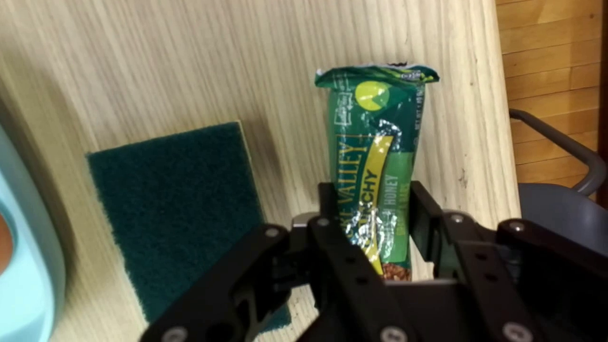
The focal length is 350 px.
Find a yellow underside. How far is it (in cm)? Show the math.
Position in the image: (176, 218)
Edges: (115, 239), (259, 202)
Size in the image = √((259 - 115)² + (239 - 202)²) = 149 px
Actual size ≈ 7.0 cm
Distance from the camera = focal length · actual size / size in the image = 350 · 7.0 / 149 = 16.4 cm
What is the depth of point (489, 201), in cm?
18.9
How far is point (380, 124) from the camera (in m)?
0.146
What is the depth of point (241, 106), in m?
0.170
